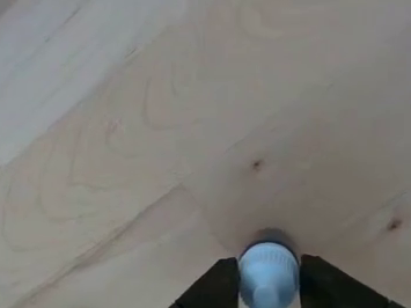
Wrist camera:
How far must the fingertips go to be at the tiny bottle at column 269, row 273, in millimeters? Around 13 millimeters to the tiny bottle at column 269, row 273.
